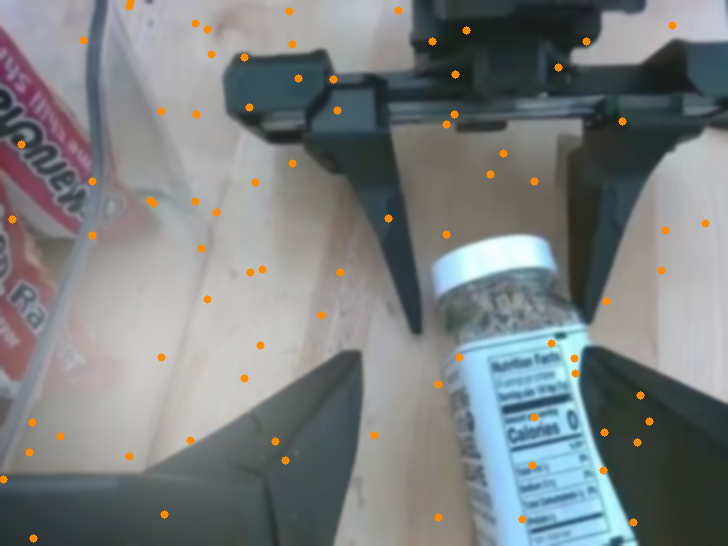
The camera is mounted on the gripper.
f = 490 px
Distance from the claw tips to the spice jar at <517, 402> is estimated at 1.7 in.
